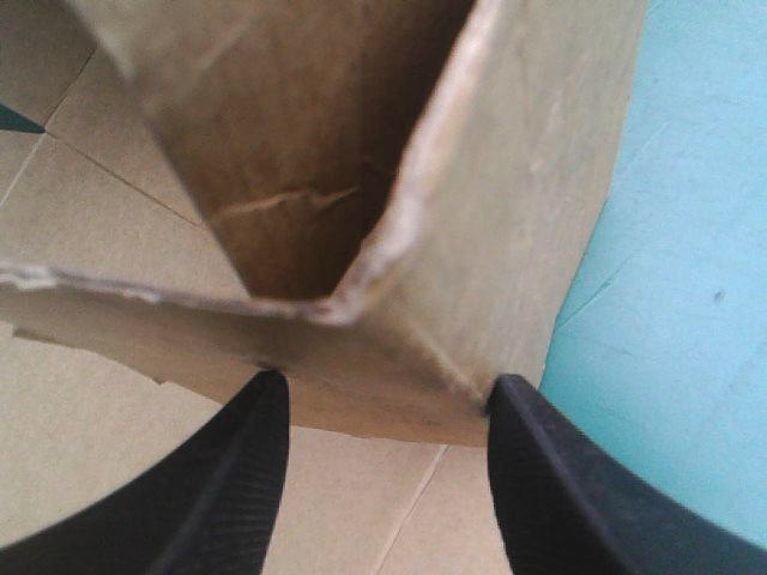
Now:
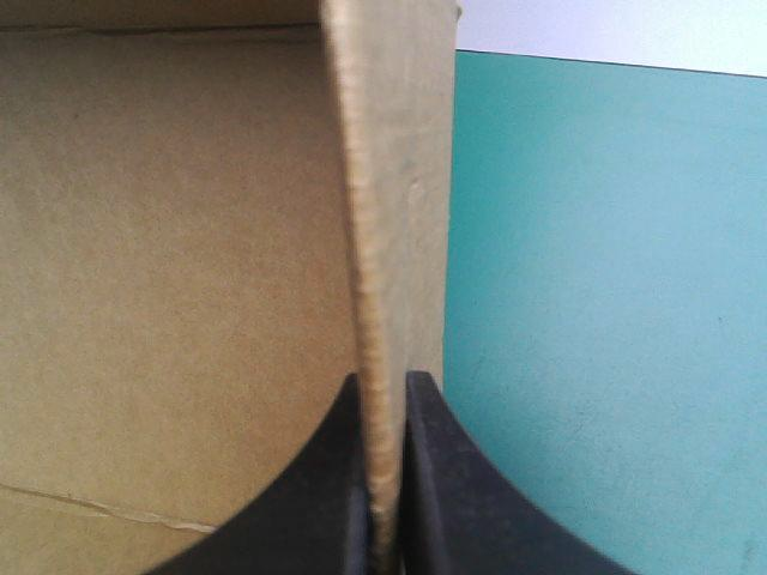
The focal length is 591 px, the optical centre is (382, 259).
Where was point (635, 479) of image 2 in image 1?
[660, 133]
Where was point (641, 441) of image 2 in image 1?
[691, 77]
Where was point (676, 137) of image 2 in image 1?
out of view
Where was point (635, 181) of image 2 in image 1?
out of view
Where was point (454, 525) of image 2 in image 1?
on the gripper
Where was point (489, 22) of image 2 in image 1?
out of view
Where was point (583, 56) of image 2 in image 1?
out of view
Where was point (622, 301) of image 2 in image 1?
out of view
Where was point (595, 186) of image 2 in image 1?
out of view
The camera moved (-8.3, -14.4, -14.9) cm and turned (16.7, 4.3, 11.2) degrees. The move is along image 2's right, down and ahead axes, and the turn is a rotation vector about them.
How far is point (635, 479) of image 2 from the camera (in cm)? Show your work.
In image 1: (660, 133)
Lens distortion: small
Without the rotation = (660, 133) rotated by (-16.7, -4.3, -11.2) degrees = (589, 263)
Shift in y = 263 − 479 = -216 px
Pixels from centre = 263 − 259 = 4 px
Depth = (focal length × move down − pixels from centre × move ahead) ÷ shift = (591 × (-14.4) − 4 × (-14.9)) ÷ (-216) = (-8510.4 − (-59.6)) ÷ (-216) = -8450.8 ÷ (-216) = 39.1 cm
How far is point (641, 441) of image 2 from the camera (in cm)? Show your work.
In image 1: (691, 77)
Lens distortion: small
Without the rotation = (691, 77) rotated by (-16.7, -4.3, -11.2) degrees = (600, 210)
Shift in y = 210 − 441 = -231 px
Pixels from centre = 210 − 259 = -49 px
Depth = (focal length × move down − pixels from centre × move ahead) ÷ shift = (591 × (-14.4) − (-49) × (-14.9)) ÷ (-231) = (-8510.4 − 730.1) ÷ (-231) = -9240.5 ÷ (-231) = 40.0 cm
